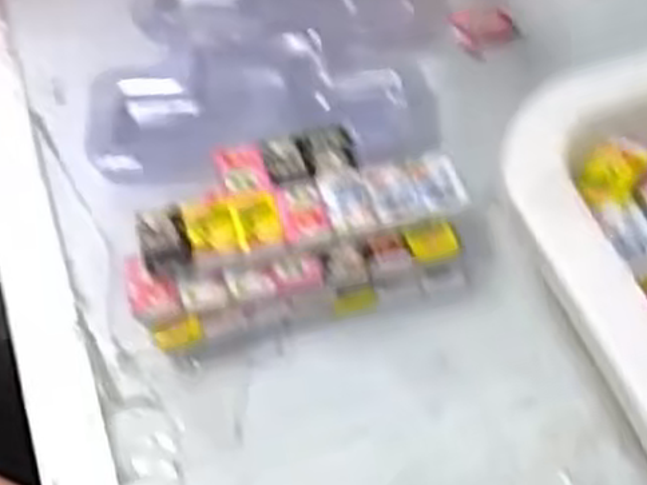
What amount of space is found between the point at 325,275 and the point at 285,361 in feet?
0.116

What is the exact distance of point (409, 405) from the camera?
372 millimetres

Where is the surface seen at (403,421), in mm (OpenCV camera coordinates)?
(28, 62, 369)

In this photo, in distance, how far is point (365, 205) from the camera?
0.378 meters

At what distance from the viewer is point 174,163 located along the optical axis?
43.2cm

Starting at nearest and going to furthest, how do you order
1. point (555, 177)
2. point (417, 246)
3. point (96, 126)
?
point (555, 177) → point (417, 246) → point (96, 126)

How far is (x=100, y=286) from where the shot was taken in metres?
0.401

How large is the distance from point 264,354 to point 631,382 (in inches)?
5.43

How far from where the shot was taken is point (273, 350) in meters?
0.389

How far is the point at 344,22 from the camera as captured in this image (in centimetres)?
47.5

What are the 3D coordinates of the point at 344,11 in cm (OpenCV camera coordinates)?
(0.9, -10.5, 47.8)

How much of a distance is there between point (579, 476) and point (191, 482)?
5.15 inches

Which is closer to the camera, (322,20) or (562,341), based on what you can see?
(562,341)

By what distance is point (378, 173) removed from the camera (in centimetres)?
38.8

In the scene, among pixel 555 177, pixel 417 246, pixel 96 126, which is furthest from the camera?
pixel 96 126

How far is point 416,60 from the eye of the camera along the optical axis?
0.467 meters

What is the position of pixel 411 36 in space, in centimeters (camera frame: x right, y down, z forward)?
(3.9, -9.3, 47.6)

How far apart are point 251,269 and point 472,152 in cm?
11.7

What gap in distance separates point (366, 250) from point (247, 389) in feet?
0.216

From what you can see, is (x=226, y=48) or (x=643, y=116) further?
(x=226, y=48)

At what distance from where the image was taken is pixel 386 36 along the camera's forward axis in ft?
1.556

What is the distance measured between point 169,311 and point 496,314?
12.0 cm

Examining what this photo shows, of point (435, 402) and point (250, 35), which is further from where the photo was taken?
point (250, 35)
